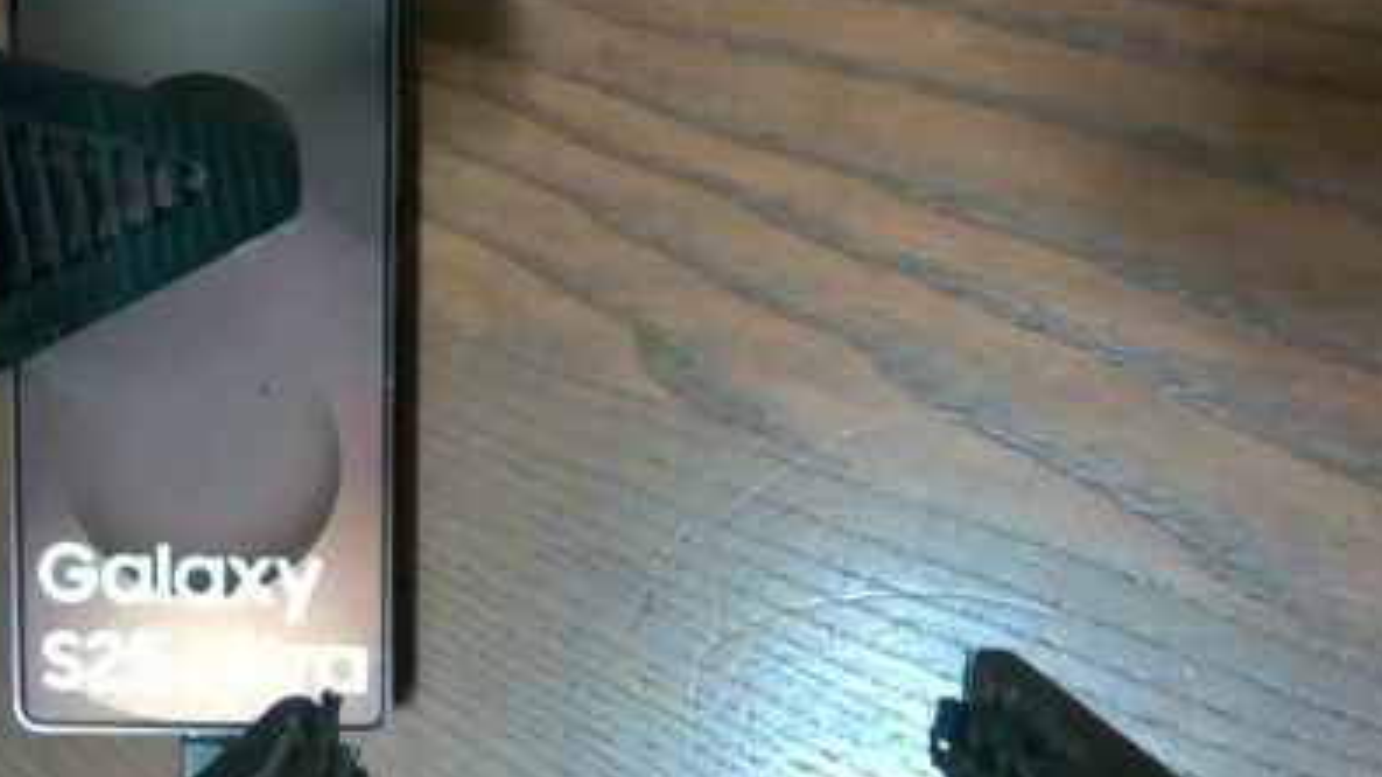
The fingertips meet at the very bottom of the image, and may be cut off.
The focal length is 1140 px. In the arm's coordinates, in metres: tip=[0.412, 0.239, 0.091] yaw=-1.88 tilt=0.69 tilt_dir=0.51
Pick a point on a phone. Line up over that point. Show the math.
Phone: at (204, 414)
Spot straight below the gripper: (936, 588)
Offset right in the image ≈ -0.145 m
Offset up in the image ≈ 0.025 m
Image right, in the arm's axes = (cos(yaw), sin(yaw)) = (cos(-1.88), sin(-1.88)) = (-0.304, -0.953)
Image up, in the arm's axes = (-sin(yaw), cos(yaw)) = (0.953, -0.304)
Move = offset right × image right + offset up × image up = -0.145 × (-0.304, -0.953) + 0.025 × (0.953, -0.304) = (0.068, 0.131) m
Target = tip + move = (0.412, 0.239) + (0.068, 0.131) = (0.480, 0.370) m
Distance to move = √(0.068² + 0.131²) = 0.148 m
Already lined up (within 0.02 m)? 0.148 ≥ 0.02, so no
